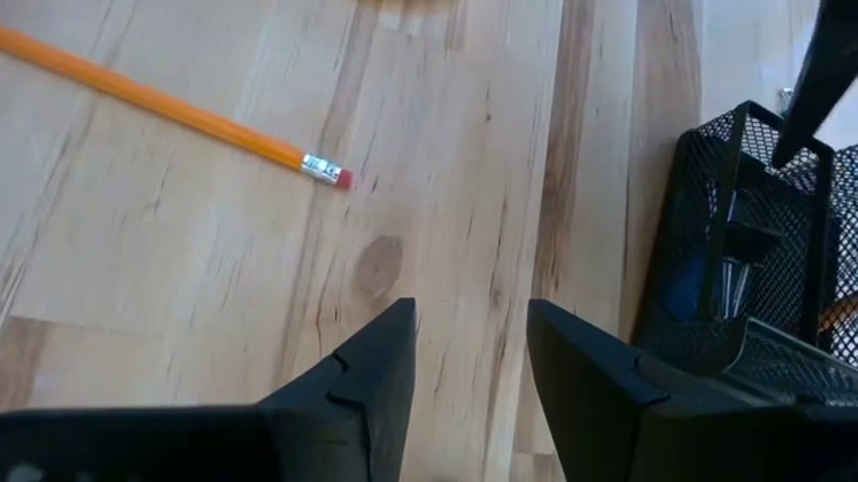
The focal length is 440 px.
fingertips to the orange pencil @ (19, 46), full move in tool frame pls
left by 15.4 centimeters, up by 6.7 centimeters and forward by 6.6 centimeters
